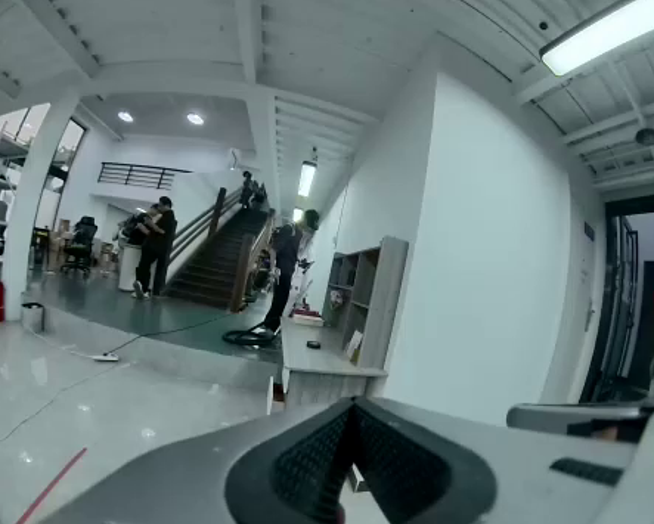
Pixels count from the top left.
### Determine the distance from the desk at 319,354 to the point at 321,489. Use metres. Answer in JSON.
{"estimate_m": 0.98}

### Please tell me the depth of the point at 170,269 as seen from the camera. Use metres. Answer in JSON.
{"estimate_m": 3.59}

### Guess how far the desk at 319,354 is from the lens. Use metres. Answer in JSON.
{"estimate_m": 0.98}

### depth from camera for the point at 204,282
Use metres. Answer in JSON.
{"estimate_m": 3.64}

### Say the depth of the point at 315,98. Use metres. Answer in JSON.
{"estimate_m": 1.93}

### Which is farther out, the point at 154,197 or the point at 321,489? Answer in JSON.
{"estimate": "point at 154,197"}

### how far away is the point at 177,195 from the camera in this shot
Use metres. Answer in JSON.
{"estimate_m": 3.63}

### What's the depth to the point at 331,350, in metres? Answer in JSON.
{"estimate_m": 1.08}

